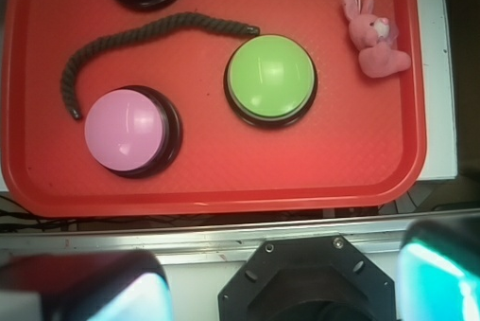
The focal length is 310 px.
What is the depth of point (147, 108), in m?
0.277
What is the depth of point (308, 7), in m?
0.310
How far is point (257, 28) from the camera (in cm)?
30.2
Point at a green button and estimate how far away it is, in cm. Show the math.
Position in the image: (271, 78)
Edge pixels: (225, 80), (316, 80)
Apparent span = 316 - 225 = 91 px
Physical span ~ 8.4 cm
Distance = focal length * physical span / apparent span = 310 * 8.4 / 91 = 28.6 cm
